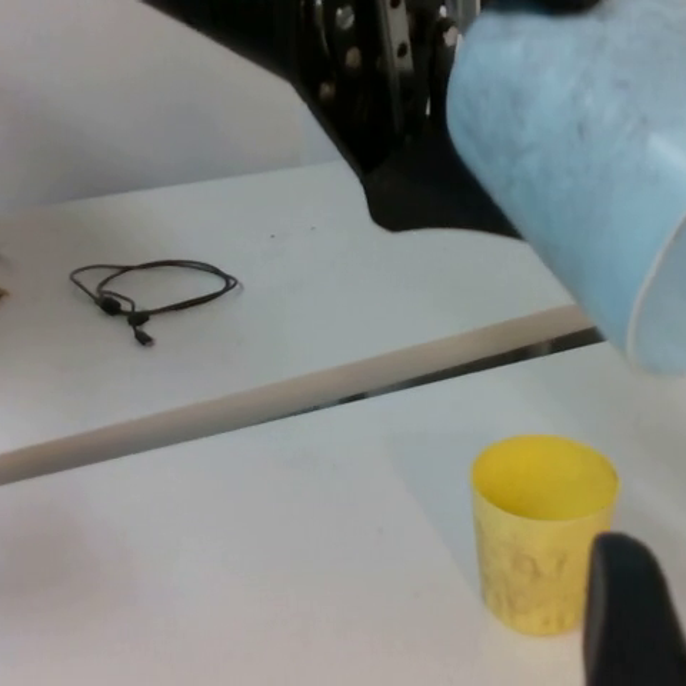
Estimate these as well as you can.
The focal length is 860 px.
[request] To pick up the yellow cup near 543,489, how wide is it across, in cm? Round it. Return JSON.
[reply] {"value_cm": 6}
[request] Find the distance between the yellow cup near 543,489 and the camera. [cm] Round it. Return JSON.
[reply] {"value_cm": 49}
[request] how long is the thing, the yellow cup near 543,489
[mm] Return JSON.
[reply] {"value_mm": 105}
